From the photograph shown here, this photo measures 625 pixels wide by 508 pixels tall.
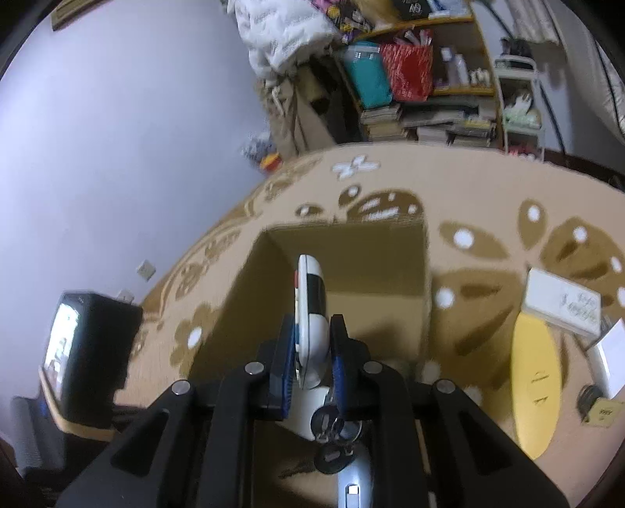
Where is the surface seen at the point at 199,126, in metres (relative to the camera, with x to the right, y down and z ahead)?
(-0.604, -0.721, 1.055)

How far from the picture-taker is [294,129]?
1102 mm

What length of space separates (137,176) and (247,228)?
955mm

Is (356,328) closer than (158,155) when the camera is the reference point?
Yes

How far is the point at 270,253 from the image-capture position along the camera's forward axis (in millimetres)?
221

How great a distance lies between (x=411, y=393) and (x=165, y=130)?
1383 millimetres

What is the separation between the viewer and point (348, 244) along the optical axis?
19.8 centimetres

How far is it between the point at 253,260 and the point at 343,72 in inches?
43.28

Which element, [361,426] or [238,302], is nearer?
[361,426]

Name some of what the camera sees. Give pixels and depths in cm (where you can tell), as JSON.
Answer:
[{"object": "small lit screen", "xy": [63, 336]}, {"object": "box", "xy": [344, 250], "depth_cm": 20.5}, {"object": "white remote control", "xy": [311, 305], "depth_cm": 11.0}, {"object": "small white block", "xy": [613, 352]}, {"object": "yellow oval disc", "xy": [535, 383]}]

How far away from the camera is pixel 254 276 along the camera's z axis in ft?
0.671

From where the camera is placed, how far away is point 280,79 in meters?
0.904

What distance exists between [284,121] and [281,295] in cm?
111.3

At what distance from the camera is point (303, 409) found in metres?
0.178

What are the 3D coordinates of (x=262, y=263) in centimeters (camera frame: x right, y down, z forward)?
(-4.3, 0.3, 21.3)

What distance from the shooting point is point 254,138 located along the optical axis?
122.6 centimetres

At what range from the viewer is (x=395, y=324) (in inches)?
8.55

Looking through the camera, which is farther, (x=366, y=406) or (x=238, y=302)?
(x=238, y=302)
